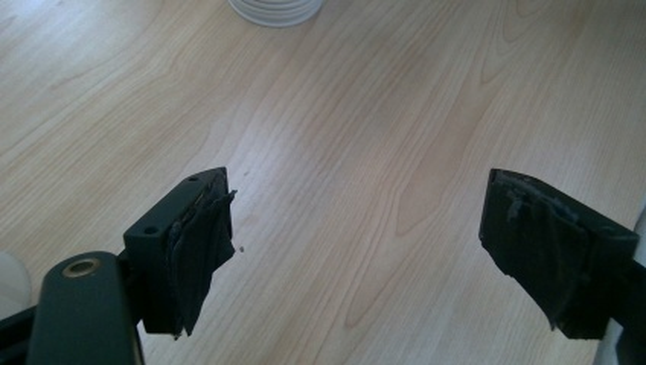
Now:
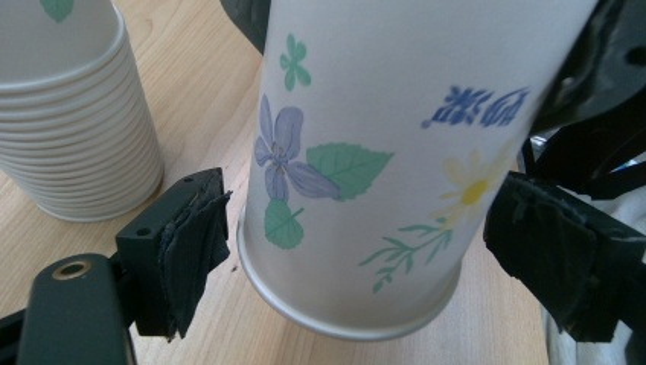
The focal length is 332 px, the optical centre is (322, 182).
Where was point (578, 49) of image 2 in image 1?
moved
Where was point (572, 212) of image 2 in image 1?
on the gripper
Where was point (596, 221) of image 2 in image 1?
on the gripper
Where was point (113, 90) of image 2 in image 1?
out of view
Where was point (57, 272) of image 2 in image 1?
on the gripper
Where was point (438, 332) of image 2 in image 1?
hidden
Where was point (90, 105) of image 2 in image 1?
out of view
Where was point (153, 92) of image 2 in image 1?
out of view
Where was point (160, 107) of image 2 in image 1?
out of view
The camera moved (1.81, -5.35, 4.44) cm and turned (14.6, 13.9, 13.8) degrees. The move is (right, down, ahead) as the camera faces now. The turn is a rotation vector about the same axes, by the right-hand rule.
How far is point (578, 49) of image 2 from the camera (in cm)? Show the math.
In image 1: it moved, so can't triangulate
Depth ≈ 5.3 cm
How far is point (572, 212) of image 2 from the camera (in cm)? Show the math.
In image 1: it moves with the camera, so can't triangulate
Depth ≈ 7.1 cm
